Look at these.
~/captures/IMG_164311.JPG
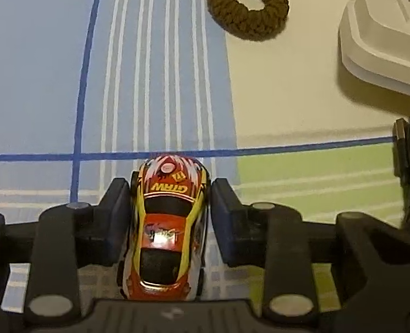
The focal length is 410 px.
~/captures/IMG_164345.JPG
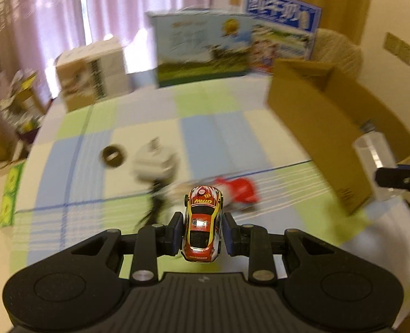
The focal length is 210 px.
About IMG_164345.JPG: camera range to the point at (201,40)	45.2 cm
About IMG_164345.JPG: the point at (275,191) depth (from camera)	32.7 cm
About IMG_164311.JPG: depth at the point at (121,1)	21.6 cm
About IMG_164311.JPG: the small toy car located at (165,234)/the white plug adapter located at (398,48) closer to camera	the small toy car
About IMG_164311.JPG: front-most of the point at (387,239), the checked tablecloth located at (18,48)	the point at (387,239)
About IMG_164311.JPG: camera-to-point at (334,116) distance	19.6 cm
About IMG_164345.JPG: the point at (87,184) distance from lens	31.3 cm
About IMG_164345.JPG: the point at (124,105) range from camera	46.0 cm
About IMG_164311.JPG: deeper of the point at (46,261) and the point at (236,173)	the point at (236,173)
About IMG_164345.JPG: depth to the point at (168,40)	42.1 cm
